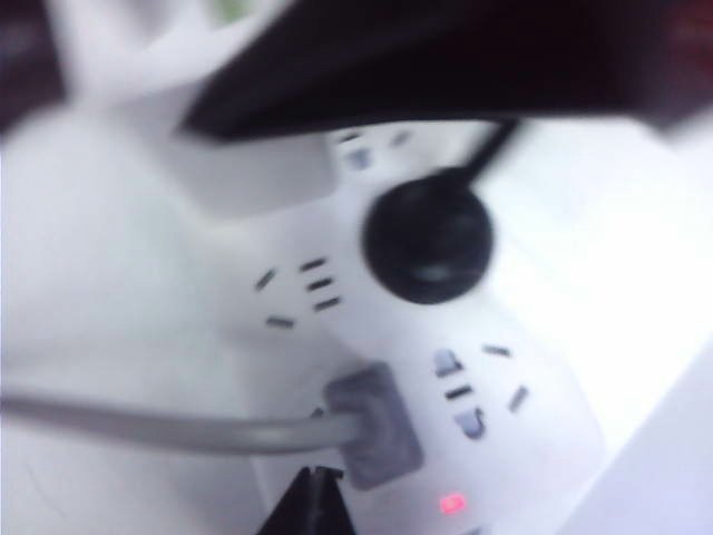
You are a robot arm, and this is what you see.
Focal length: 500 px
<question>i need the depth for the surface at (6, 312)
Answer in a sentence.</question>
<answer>The camera is 168 mm from the surface at (6, 312).</answer>
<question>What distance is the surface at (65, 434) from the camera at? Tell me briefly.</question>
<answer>Around 156 mm.</answer>
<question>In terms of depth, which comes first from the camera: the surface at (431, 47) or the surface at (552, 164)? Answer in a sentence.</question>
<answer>The surface at (431, 47) is the nearer one.</answer>
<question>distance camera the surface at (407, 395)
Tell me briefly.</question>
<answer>Around 139 mm.</answer>
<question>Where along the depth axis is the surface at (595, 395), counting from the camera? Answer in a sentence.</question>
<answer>That's 157 mm.</answer>
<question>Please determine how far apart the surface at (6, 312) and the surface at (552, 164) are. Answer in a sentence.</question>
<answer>The distance is about 191 mm.</answer>
